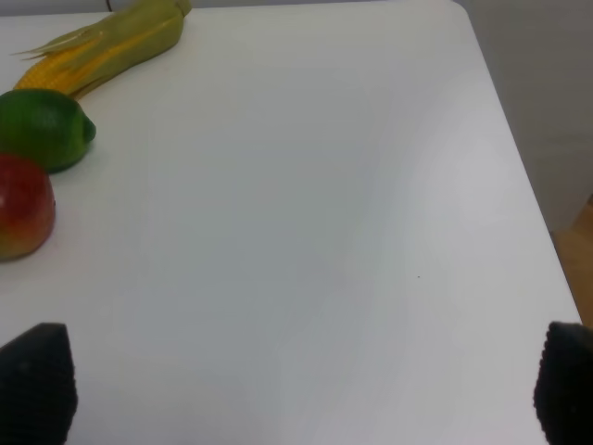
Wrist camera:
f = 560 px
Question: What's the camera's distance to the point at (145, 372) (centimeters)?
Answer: 35.0 cm

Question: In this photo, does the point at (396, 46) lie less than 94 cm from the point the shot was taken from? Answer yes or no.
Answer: Yes

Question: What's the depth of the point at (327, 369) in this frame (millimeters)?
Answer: 342 mm

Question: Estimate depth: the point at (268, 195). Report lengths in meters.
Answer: 0.434 m

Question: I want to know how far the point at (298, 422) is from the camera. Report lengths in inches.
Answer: 12.7 in

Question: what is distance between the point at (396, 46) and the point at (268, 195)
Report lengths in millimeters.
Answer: 220 mm

